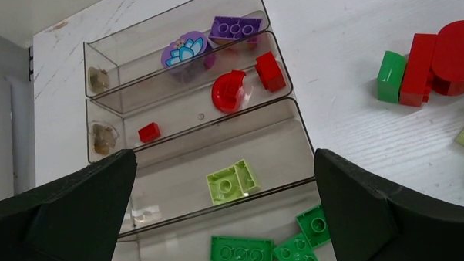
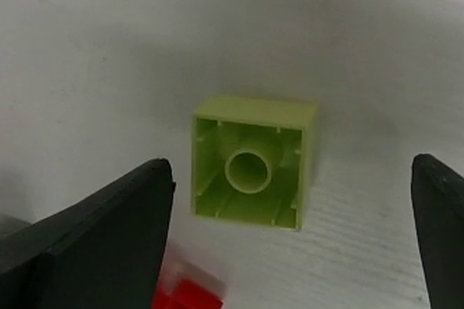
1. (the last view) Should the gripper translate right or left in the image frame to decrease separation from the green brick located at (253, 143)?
Left.
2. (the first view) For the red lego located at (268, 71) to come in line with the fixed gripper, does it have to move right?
Nope.
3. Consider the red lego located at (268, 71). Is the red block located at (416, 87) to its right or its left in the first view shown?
Right.
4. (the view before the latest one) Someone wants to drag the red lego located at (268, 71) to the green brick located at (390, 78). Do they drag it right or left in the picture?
Right.
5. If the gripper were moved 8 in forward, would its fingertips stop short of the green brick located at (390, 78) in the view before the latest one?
Nope.
